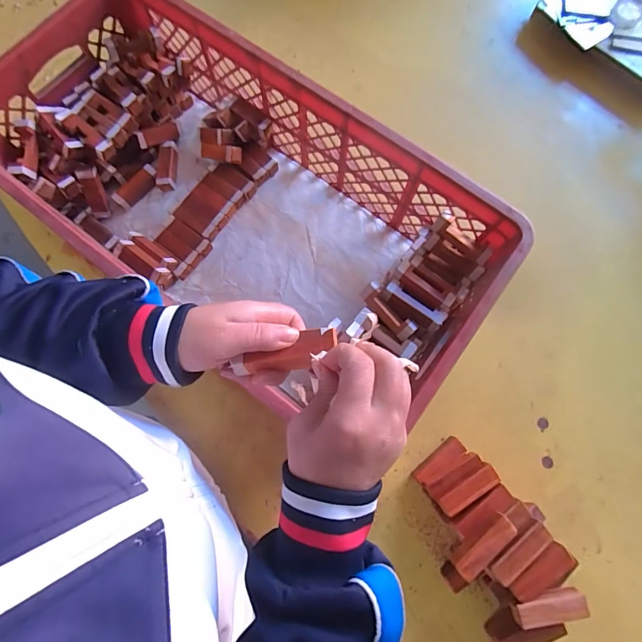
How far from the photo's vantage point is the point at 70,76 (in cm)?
52.0

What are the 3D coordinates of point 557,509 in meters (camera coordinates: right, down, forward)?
(0.310, 0.244, 0.531)

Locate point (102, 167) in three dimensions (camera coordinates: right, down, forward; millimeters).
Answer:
(-319, -227, 550)

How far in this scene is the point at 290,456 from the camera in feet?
0.854

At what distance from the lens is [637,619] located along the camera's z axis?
0.507 m

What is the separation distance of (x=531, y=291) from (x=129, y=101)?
64.5 cm

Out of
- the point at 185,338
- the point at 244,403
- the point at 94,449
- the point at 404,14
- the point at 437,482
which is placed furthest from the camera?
the point at 404,14

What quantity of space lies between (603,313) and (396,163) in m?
0.407

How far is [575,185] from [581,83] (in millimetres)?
212

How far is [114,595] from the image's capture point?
189 mm

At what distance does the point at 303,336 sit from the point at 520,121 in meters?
0.598

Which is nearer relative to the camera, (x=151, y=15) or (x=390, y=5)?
(x=151, y=15)

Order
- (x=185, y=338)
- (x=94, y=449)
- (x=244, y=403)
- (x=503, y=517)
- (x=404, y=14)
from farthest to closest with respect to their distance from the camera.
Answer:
(x=404, y=14), (x=244, y=403), (x=503, y=517), (x=185, y=338), (x=94, y=449)

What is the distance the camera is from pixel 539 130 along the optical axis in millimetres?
629

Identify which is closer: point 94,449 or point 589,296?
point 94,449

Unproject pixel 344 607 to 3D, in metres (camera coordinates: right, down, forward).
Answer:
(0.013, 0.159, 0.231)

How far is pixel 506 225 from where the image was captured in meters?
0.429

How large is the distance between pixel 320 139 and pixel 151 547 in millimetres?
489

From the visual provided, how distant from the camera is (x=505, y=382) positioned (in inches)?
22.58

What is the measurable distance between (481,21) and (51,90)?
72.0 centimetres

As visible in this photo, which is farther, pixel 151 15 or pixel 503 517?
pixel 151 15

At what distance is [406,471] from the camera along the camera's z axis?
54.0cm

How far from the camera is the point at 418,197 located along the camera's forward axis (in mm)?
491
